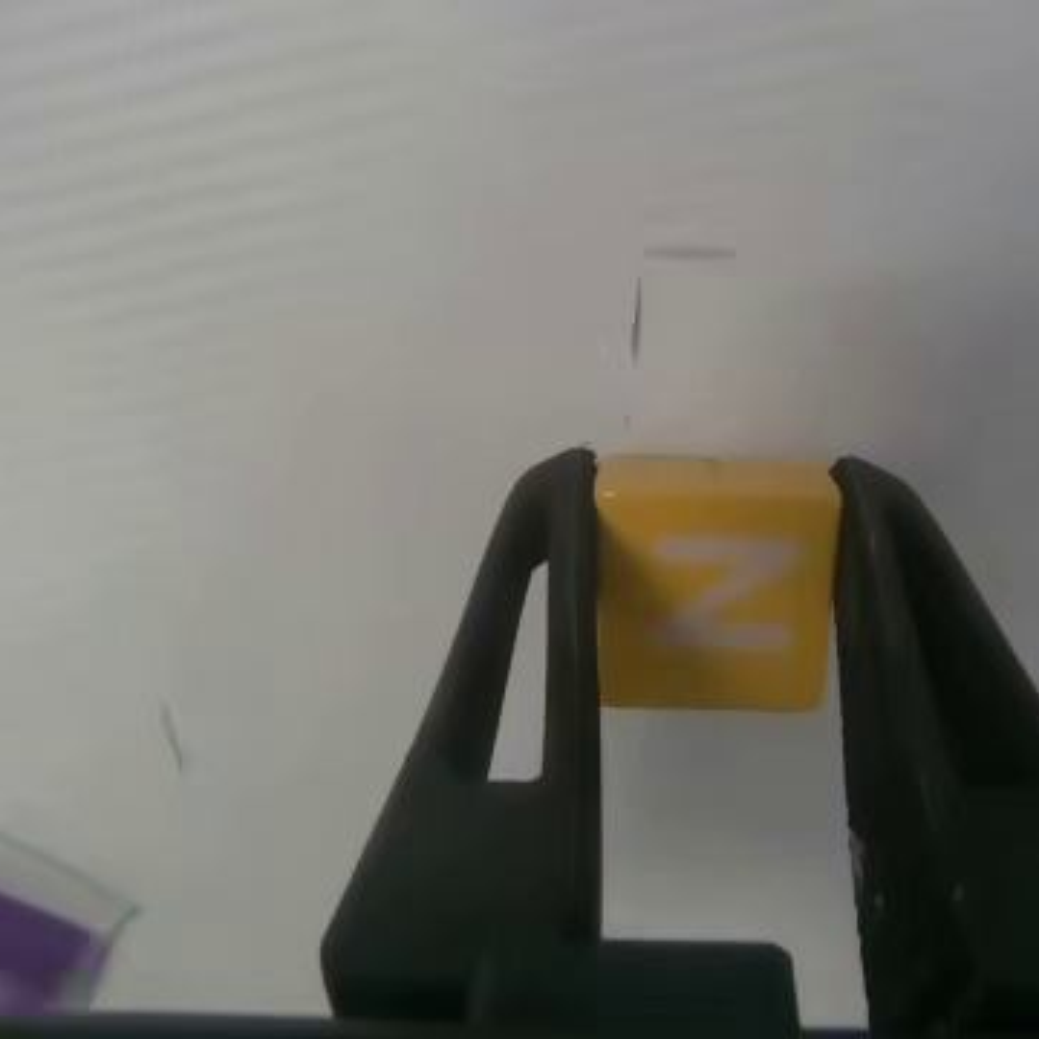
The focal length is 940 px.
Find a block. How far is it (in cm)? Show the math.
Position in the image: (717, 523)
Edge pixels: (711, 707), (718, 458)
Size in the image = √((718 − 711)² + (707 − 458)²) = 249 px
True size ≈ 3.3 cm
Depth = focal length × true size ÷ size in the image = 940 × 3.3 ÷ 249 = 12.5 cm
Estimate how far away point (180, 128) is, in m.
0.133
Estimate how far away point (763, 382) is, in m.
0.146
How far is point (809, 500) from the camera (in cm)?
11.3
